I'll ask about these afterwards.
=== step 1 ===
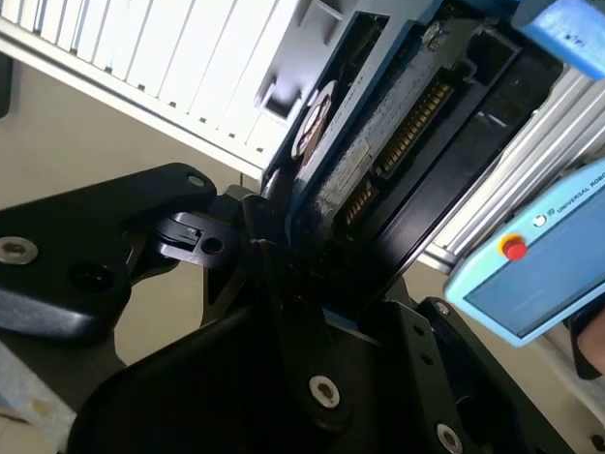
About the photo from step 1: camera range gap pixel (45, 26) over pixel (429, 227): 331mm
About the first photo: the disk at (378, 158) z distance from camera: 97mm
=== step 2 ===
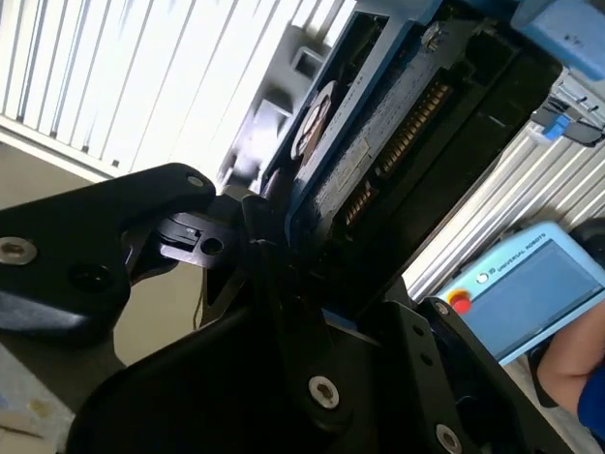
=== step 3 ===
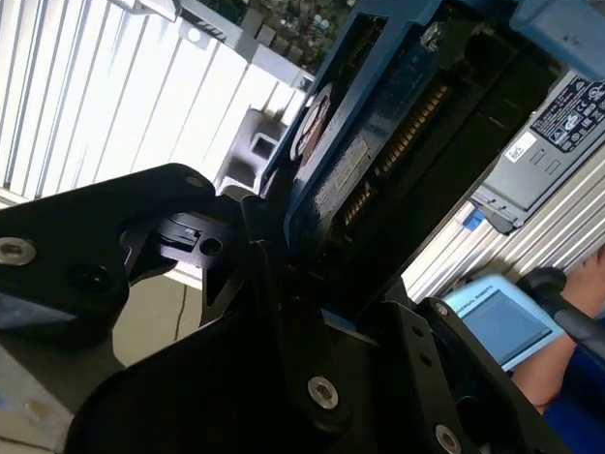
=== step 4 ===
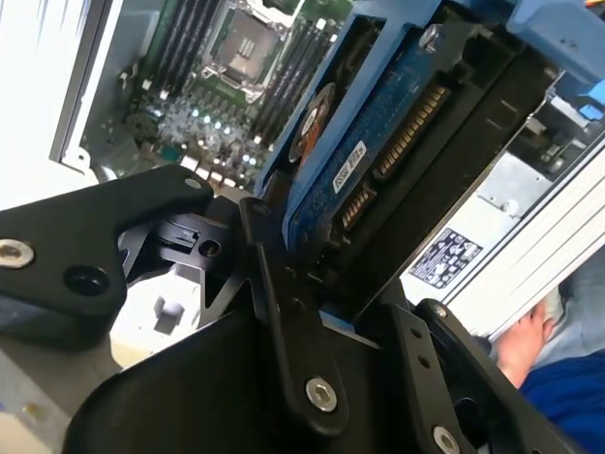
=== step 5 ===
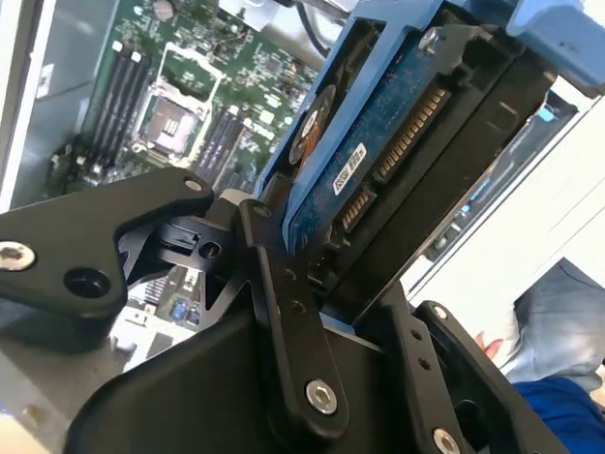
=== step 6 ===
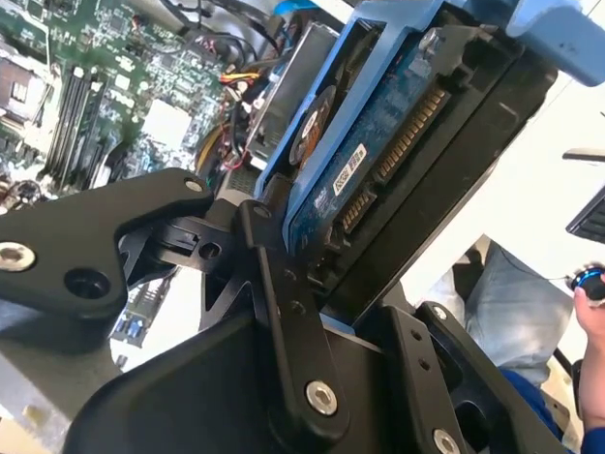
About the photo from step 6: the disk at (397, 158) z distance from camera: 91mm
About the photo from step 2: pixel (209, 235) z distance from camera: 102mm
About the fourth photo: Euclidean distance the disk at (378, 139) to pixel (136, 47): 396mm
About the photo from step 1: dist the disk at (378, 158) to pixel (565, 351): 1235mm
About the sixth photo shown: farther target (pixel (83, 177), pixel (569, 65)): pixel (83, 177)
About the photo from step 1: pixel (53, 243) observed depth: 66mm
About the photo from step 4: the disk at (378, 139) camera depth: 96mm
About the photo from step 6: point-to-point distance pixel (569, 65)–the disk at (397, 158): 37mm
